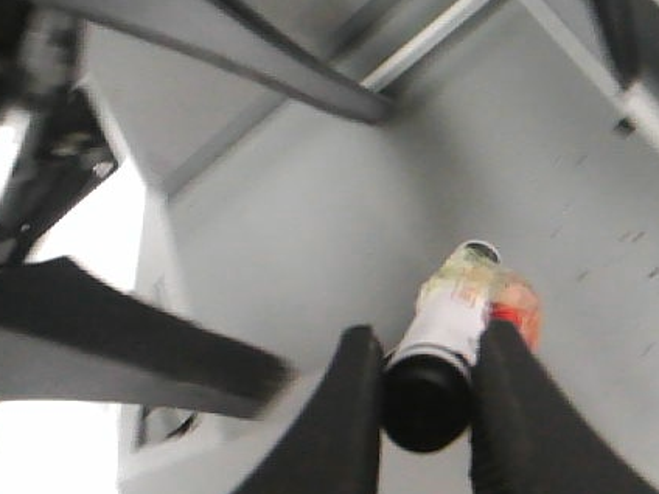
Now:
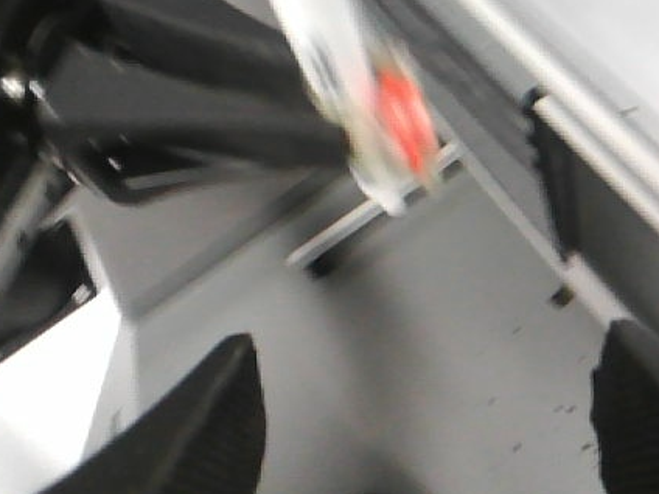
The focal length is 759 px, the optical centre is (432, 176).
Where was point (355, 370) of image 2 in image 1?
[419, 208]
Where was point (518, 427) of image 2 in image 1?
[584, 257]
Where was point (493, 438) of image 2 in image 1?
[559, 268]
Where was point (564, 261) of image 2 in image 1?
[624, 90]
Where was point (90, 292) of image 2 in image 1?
[113, 165]
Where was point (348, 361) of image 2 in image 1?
[412, 199]
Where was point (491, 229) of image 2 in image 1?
[552, 57]
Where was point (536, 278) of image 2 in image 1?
[598, 108]
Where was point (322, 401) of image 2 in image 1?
[389, 238]
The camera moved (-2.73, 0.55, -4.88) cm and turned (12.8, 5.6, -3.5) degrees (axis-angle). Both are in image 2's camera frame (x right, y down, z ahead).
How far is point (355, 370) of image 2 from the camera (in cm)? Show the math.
Same point in image 1: (419, 208)
Lens distortion: small
With the camera's turn undone = (419, 208) rotated by (-12.8, -5.6, 3.5) degrees = (335, 380)
Disparity in x = 335 - 355 = -20 px
Pixels from centre = 335 - 432 = -97 px
Depth = (focal length · move right - pixels from centre · move ahead) / disparity = (759 · (-2.73) - (-97) · (-4.88)) / (-20) = (-2072.07 - 473.36) / (-20) = -2545.43 / (-20) = 127.3 cm
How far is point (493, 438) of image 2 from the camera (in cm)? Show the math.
Same point in image 1: (559, 268)
Lens distortion: small
With the camera's turn undone = (559, 268) rotated by (-12.8, -5.6, 3.5) degrees = (477, 452)
Disparity in x = 477 - 493 = -16 px
Pixels from centre = 477 - 432 = 45 px
Depth = (focal length · move right - pixels from centre · move ahead) / disparity = (759 · (-2.73) - 45 · (-4.88)) / (-16) = (-2072.07 - (-219.6)) / (-16) = -1852.47 / (-16) = 115.8 cm
